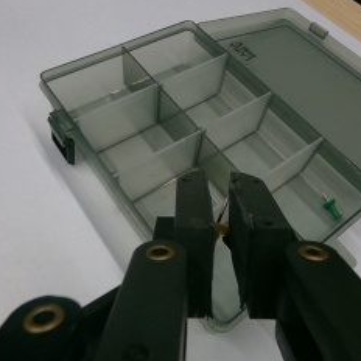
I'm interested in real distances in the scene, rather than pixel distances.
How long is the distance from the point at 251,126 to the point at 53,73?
0.146 meters

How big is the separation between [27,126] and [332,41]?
0.954 feet

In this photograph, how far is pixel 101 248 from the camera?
0.211 meters

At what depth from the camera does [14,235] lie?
0.691 ft

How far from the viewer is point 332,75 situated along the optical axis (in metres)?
0.308

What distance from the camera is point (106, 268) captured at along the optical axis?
0.670 ft

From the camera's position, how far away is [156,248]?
7.1 centimetres

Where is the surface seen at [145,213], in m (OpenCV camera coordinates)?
(-0.023, 0.022, 0.224)

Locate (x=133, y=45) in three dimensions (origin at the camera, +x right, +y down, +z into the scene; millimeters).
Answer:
(-35, -101, 254)

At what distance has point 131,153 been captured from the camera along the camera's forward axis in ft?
0.817

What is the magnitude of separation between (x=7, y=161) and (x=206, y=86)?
0.157 m

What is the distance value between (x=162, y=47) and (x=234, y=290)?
19.2 centimetres

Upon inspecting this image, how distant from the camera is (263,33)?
0.321 metres

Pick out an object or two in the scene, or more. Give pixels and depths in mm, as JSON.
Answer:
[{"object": "box", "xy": [117, 112], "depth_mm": 228}, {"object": "green push pin", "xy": [330, 206], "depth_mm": 233}]

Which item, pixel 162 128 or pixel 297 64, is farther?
pixel 297 64

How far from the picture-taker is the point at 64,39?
313mm

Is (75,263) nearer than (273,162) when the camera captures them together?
Yes

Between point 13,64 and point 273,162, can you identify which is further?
point 13,64
